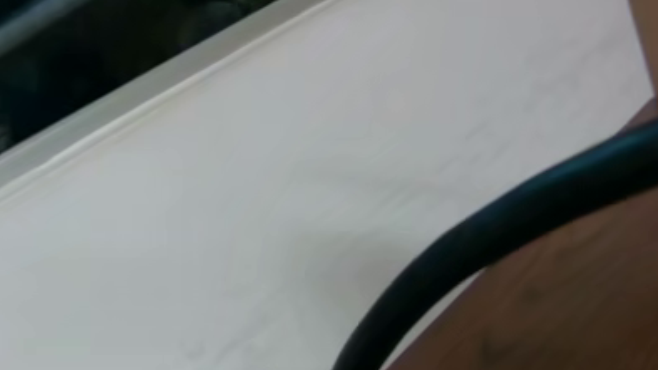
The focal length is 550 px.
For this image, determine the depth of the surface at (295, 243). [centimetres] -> roughly 52cm
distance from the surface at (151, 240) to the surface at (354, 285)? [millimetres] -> roughly 214mm
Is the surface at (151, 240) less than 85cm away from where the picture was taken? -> yes
